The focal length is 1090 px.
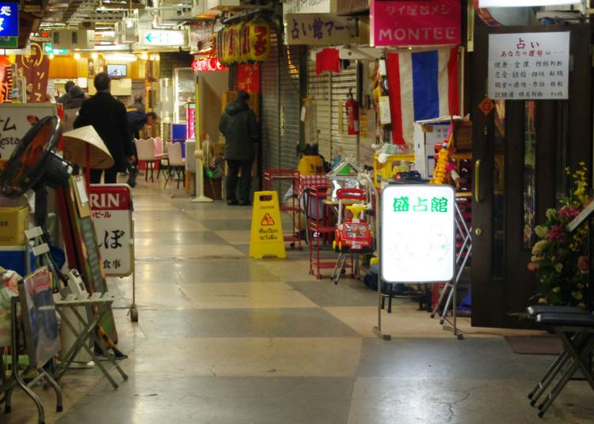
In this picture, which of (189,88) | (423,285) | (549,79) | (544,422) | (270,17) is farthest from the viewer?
(189,88)

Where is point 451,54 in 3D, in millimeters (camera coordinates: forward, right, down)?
(11008, 1553, -1585)

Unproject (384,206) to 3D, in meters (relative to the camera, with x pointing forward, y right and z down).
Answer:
(8.59, 0.69, -0.05)

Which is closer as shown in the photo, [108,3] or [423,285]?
[423,285]

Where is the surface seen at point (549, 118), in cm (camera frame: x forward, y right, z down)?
(855, 197, -73)

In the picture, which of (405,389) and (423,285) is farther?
(423,285)

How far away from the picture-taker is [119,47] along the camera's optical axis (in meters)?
35.3

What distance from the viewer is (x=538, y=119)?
28.2ft

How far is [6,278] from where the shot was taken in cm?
637

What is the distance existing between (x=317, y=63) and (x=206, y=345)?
6880 mm

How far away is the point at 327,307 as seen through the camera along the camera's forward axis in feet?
33.3

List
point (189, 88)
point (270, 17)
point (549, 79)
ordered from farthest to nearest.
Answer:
point (189, 88) → point (270, 17) → point (549, 79)

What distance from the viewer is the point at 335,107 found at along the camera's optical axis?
15.6 m

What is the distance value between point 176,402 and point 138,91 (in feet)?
99.7

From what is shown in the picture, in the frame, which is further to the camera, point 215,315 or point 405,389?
point 215,315

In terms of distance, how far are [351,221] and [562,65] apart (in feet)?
10.9

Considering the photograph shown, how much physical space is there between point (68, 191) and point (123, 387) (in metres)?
1.55

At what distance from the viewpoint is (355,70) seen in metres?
14.3

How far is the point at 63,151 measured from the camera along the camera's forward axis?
9.25 metres

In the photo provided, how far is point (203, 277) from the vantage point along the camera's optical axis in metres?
12.0

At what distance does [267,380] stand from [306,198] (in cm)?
549

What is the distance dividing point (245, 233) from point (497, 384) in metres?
8.72

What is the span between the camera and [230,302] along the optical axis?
10.4 meters
